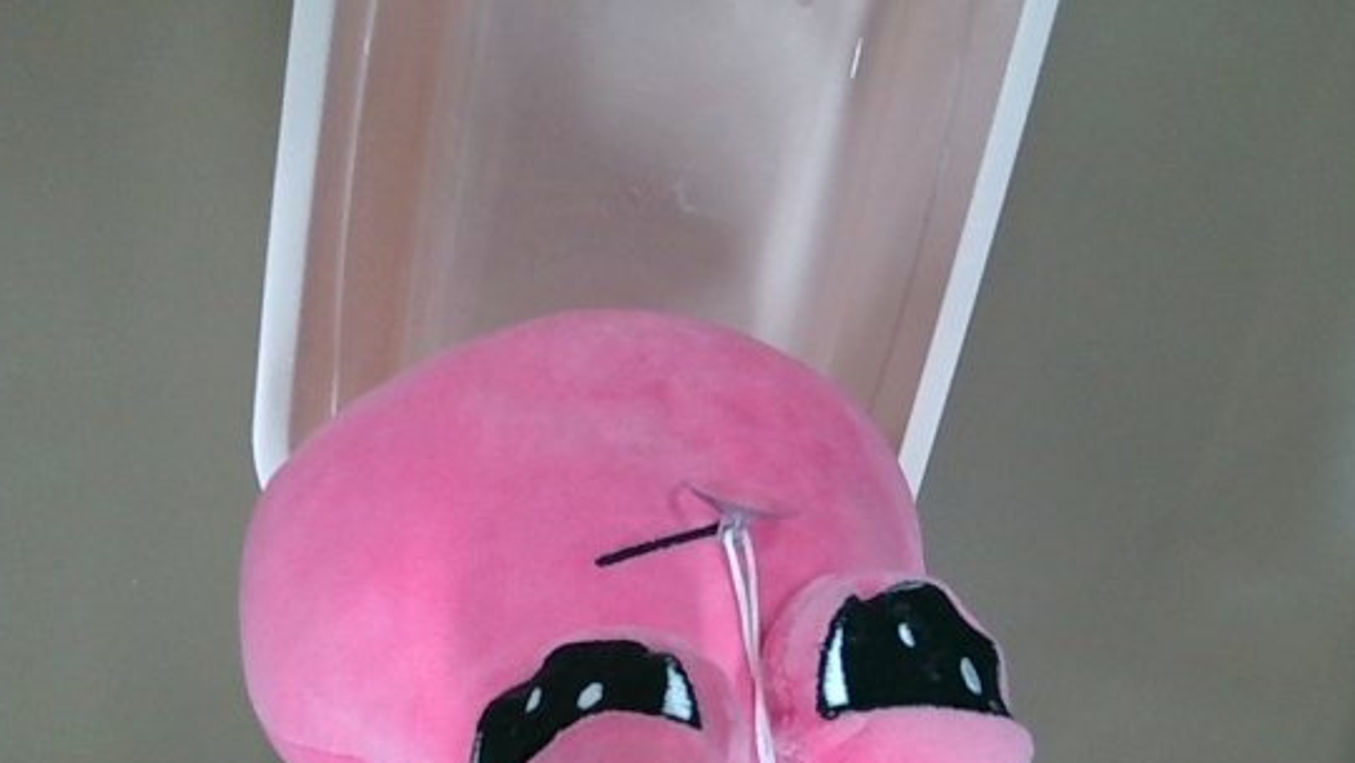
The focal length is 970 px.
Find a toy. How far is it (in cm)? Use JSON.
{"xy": [590, 570], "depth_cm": 22.4}
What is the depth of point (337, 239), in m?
0.339
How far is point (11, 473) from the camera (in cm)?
44.9
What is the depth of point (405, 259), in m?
0.425
